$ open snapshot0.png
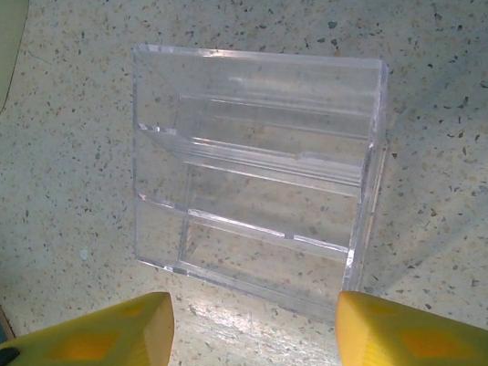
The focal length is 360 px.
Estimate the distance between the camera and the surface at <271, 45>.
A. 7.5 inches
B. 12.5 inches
A

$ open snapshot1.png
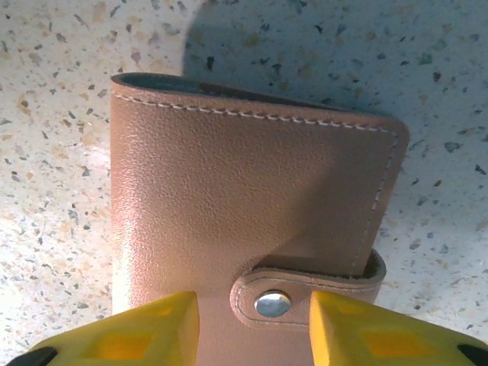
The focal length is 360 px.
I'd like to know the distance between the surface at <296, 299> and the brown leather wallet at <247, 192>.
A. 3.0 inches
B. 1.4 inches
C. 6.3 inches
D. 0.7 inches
B

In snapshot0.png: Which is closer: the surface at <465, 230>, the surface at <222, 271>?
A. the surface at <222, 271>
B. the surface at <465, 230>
B

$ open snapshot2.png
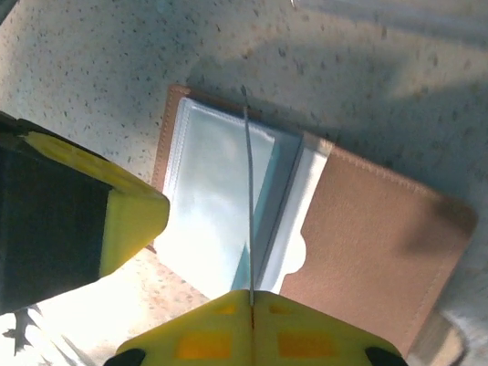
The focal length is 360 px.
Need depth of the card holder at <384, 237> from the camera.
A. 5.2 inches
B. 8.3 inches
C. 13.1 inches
A

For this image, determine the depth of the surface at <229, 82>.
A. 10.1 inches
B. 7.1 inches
B

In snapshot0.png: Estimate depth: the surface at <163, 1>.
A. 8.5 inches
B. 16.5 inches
A

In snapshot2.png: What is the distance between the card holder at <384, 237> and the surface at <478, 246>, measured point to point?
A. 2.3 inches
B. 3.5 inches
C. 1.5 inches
C

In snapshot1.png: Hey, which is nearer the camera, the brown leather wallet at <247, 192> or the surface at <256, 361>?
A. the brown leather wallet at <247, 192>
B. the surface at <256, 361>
A

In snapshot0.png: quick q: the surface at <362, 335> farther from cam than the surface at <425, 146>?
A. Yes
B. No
B

